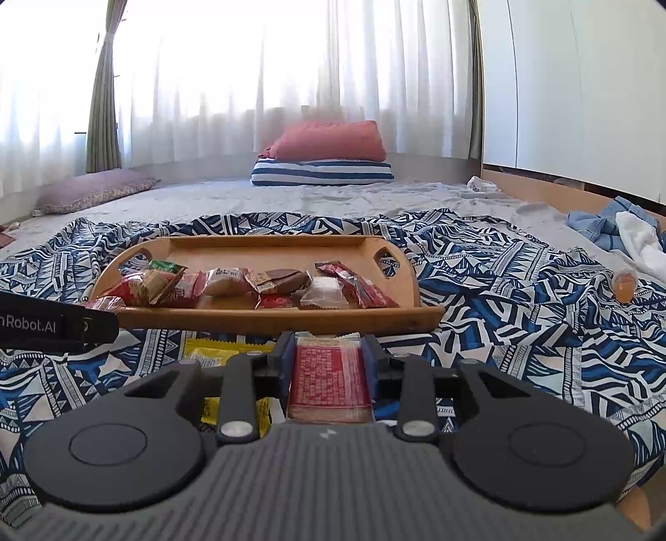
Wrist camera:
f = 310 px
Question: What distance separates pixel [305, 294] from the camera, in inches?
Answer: 11.8 inches.

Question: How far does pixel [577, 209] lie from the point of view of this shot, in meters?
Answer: 0.856 meters.

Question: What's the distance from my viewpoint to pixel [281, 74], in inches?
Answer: 58.1 inches.

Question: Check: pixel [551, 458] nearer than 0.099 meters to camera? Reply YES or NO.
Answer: YES.

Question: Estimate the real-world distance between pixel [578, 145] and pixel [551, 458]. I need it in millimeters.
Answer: 1225 millimeters.

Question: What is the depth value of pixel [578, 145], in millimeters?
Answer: 789 millimeters.

